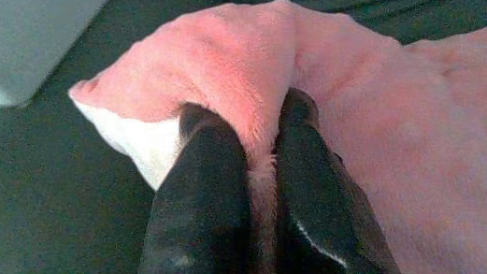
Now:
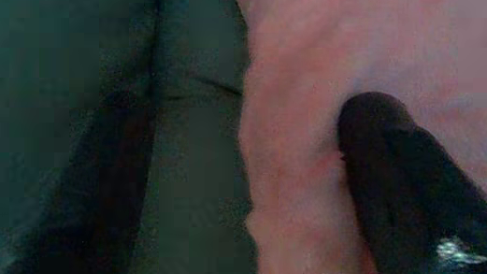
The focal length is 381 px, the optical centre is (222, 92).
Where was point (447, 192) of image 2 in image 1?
on the gripper
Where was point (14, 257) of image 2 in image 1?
on the gripper
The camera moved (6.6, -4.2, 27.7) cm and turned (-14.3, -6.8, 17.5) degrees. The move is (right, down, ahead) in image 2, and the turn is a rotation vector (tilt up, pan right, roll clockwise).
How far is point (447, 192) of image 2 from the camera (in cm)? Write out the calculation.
Match in image 1: it moves with the camera, so can't triangulate
Depth ≈ 6.2 cm
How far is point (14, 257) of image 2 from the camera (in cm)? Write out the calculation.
Match in image 1: it moves with the camera, so can't triangulate
Depth ≈ 5.5 cm
